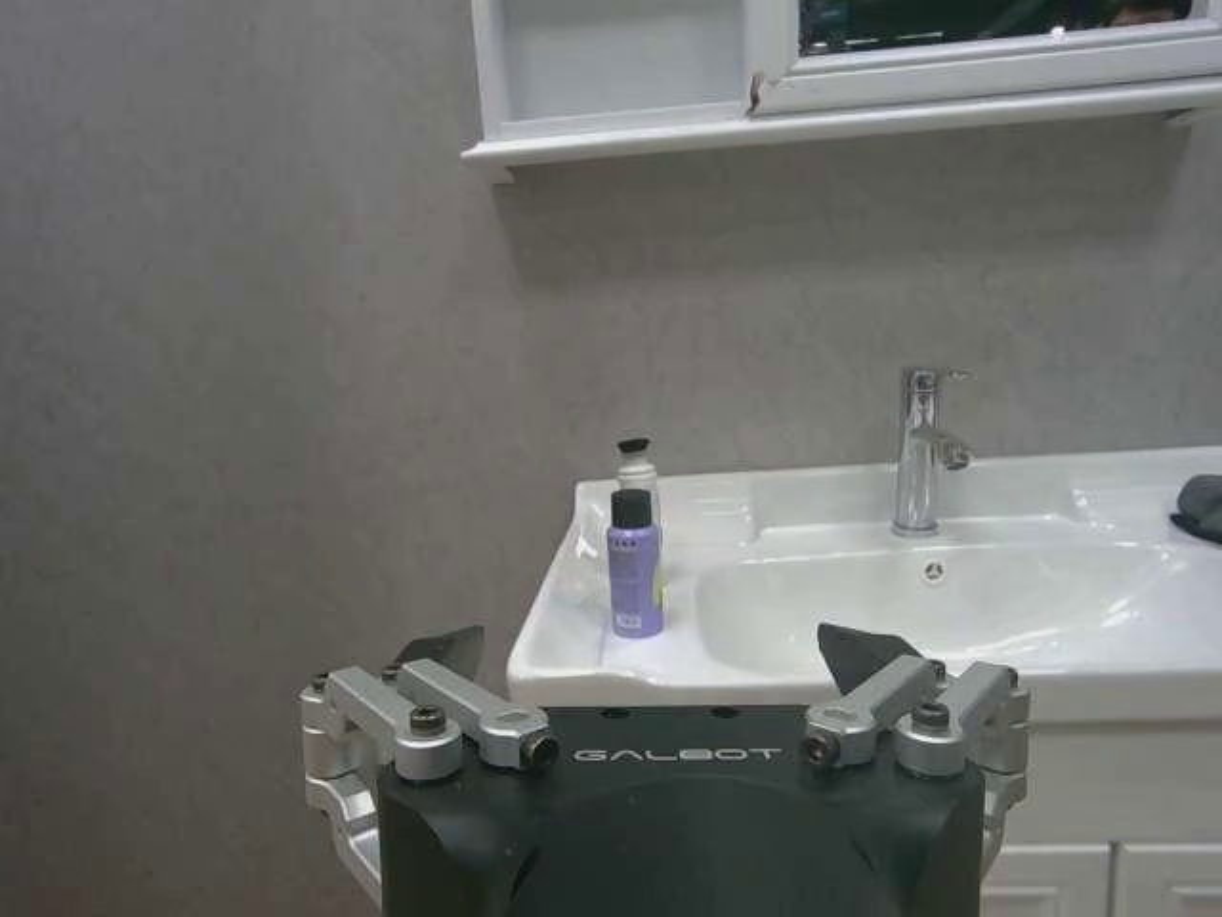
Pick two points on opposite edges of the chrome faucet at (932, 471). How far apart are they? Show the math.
Physical size ≈ 18.4 cm
Opposite edges: (928, 533), (940, 369)
Size in the image = √((940 - 928)² + (533 - 369)²) = 164 px
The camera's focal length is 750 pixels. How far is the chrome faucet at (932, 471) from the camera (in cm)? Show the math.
Distance from the camera = focal length × physical size / size in the image = 750 × 18.4 / 164 = 84.1 cm
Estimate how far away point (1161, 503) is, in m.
0.83
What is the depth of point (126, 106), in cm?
88.0
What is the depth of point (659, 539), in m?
0.62
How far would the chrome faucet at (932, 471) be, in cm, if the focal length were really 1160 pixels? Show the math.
Distance from the camera = focal length × physical size / size in the image = 1160 × 18.4 / 164 = 130.1 cm
